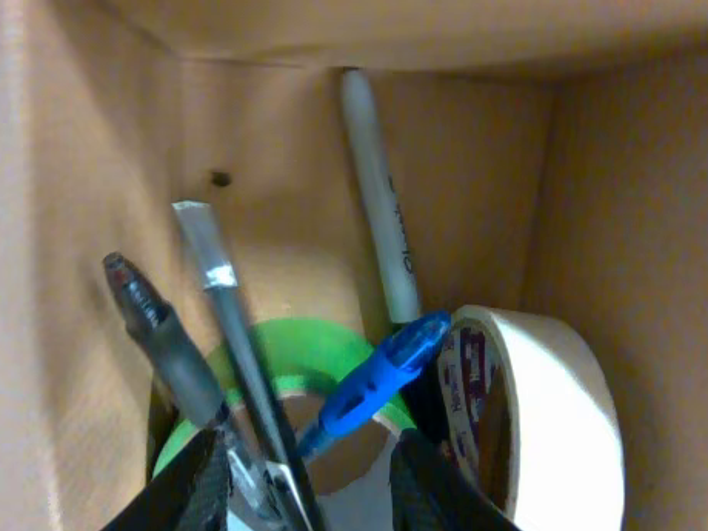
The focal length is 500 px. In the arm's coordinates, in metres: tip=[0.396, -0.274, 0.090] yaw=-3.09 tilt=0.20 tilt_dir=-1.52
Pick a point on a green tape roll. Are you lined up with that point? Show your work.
Green tape roll: pixel (313, 351)
Where the gripper would land: (317, 304)
Offset right in the image ≈ -0.001 m
Offset up in the image ≈ -0.008 m
Image right, in the arm's axes = (cos(yaw), sin(yaw)) = (cos(-3.09), sin(-3.09)) = (-0.999, -0.052)
Image up, in the arm's axes = (-sin(yaw), cos(yaw)) = (0.052, -0.999)
Move = offset right · image right + offset up · image up = -0.001 · (-0.999, -0.052) + (-0.008) · (0.052, -0.999) = (0.001, 0.008) m
New position = tip + move = (0.396, -0.274) + (0.001, 0.008) = (0.397, -0.266) m
Length of the move = √(0.001² + 0.008²) = 0.008 m
Lined up (within 0.02 m)? 0.008 < 0.02, so yes
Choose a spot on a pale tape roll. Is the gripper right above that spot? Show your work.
Pale tape roll: pixel (567, 447)
Where the gripper would land: (317, 304)
Offset right in the image ≈ 0.057 m
Offset up in the image ≈ -0.008 m
Image right, in the arm's axes = (cos(yaw), sin(yaw)) = (cos(-3.09), sin(-3.09)) = (-0.999, -0.052)
Image up, in the arm's axes = (-sin(yaw), cos(yaw)) = (0.052, -0.999)
Move = offset right · image right + offset up · image up = 0.057 · (-0.999, -0.052) + (-0.008) · (0.052, -0.999) = (-0.057, 0.005) m
New position = tip + move = (0.396, -0.274) + (-0.057, 0.005) = (0.339, -0.269) m
Length of the move = √((-0.057)² + 0.005²) = 0.057 m
Lined up (within 0.02 m)? 0.057 ≥ 0.02, so no
